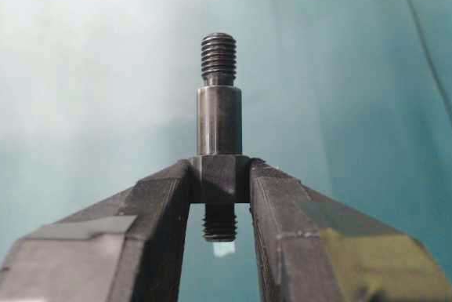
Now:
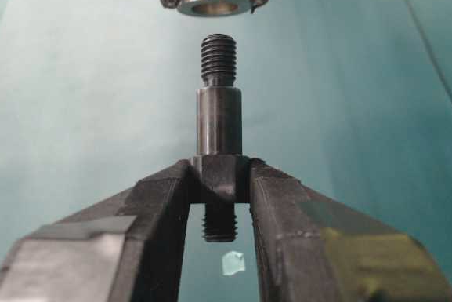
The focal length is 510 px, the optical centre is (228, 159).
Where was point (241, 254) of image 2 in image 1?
hidden
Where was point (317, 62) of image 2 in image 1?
[310, 41]
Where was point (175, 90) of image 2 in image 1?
[169, 66]
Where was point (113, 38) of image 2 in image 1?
[105, 6]
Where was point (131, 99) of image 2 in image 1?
[125, 73]
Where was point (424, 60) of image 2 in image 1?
[414, 44]
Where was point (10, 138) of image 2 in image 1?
[4, 110]
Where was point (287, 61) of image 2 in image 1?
[281, 39]
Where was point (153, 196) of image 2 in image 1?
on the gripper
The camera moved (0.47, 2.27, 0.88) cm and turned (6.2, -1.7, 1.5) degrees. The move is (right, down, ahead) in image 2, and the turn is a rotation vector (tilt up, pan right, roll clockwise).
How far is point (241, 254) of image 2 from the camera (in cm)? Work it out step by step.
Match in image 1: hidden, so can't triangulate
Depth ≈ 27.2 cm
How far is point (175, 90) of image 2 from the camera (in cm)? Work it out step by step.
Match in image 1: (169, 66)
Lens distortion: small
Without the rotation = (169, 66) rotated by (-6.2, 1.7, -1.5) degrees = (183, 124)
Shift in y = 124 − 90 = 34 px
Pixels from centre = 124 − 159 = -35 px
Depth = (focal length × move down − pixels from centre × move ahead) / shift = (510 × 2.27 − (-35) × 0.88) / 34 = (1157.7 − (-30.8)) / 34 = 1188.5 / 34 = 35.0 cm
